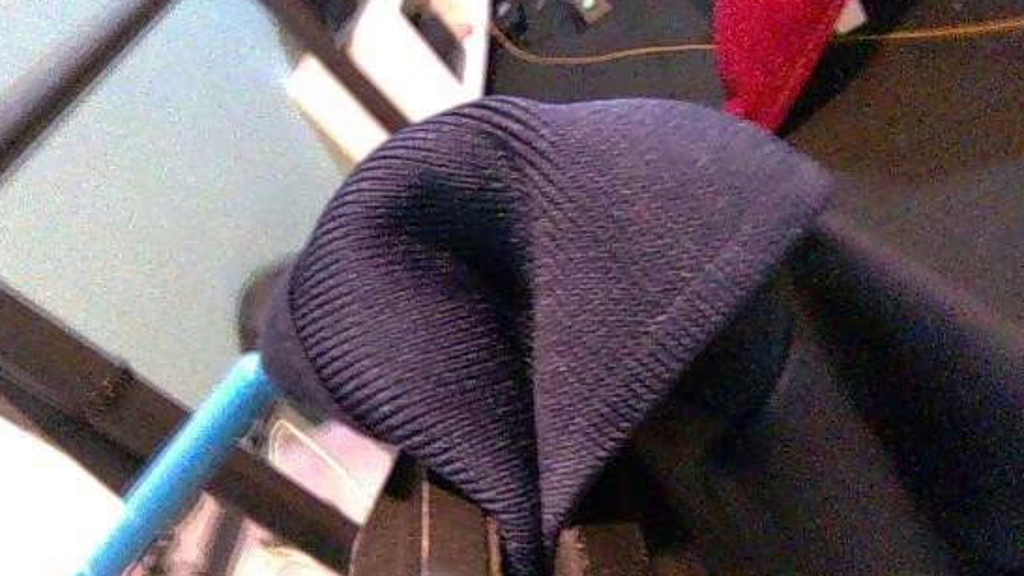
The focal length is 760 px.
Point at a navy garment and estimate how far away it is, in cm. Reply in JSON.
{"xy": [513, 279], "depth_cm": 7.6}
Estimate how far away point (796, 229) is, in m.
0.068
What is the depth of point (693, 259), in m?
0.068
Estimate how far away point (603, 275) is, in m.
0.070
